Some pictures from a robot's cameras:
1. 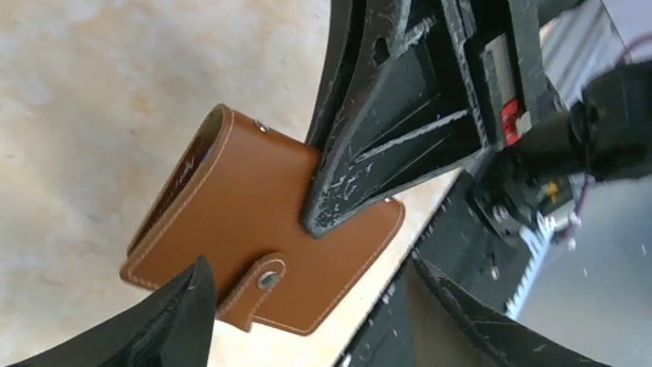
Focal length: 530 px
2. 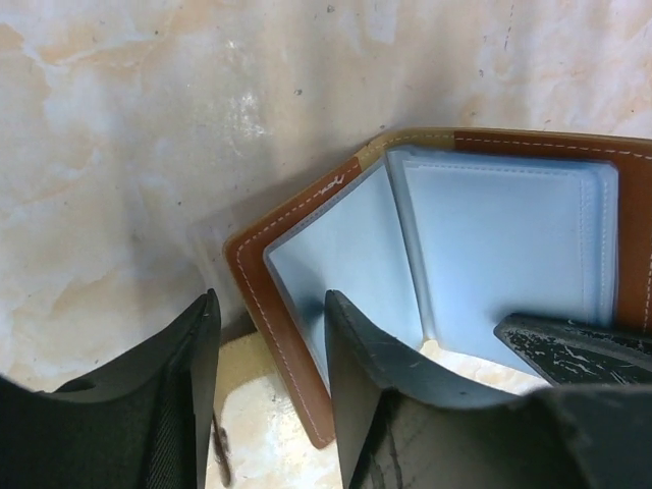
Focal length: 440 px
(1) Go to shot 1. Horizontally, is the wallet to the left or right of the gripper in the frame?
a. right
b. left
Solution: b
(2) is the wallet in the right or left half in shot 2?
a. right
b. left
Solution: a
